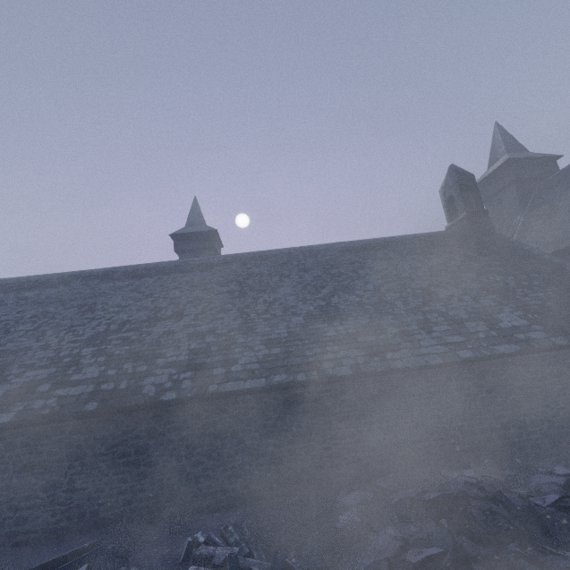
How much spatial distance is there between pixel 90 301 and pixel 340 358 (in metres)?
11.1

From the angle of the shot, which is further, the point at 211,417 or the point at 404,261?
the point at 404,261

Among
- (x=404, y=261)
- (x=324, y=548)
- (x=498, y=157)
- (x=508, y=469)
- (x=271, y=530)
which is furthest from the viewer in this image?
(x=498, y=157)

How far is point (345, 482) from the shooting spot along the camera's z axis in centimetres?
757

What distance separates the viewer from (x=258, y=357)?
28.9 ft

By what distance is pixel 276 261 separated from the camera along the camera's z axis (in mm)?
14699

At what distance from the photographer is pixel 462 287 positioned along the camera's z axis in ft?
37.3

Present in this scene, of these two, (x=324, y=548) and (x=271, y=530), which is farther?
(x=271, y=530)

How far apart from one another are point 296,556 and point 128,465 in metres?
4.85

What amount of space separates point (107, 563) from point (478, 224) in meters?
19.4

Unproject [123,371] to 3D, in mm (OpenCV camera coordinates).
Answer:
(-4854, 2623, 8625)

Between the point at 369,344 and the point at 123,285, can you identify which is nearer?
the point at 369,344

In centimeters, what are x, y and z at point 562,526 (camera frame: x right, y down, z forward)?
(454, 396, 468)

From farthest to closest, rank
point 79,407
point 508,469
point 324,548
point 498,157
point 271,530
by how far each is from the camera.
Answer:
point 498,157
point 79,407
point 508,469
point 271,530
point 324,548

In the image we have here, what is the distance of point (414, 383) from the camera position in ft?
26.9

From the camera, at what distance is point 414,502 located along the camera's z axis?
5981 mm

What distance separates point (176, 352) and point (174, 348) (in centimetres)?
20

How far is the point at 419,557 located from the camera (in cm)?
414

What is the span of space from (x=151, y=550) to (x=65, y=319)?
9009mm

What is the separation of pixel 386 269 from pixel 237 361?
26.1 ft

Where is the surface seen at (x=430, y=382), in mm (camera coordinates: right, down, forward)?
(4204, 2821, 8245)

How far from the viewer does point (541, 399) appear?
829 centimetres

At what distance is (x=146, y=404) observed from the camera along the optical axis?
7567 mm
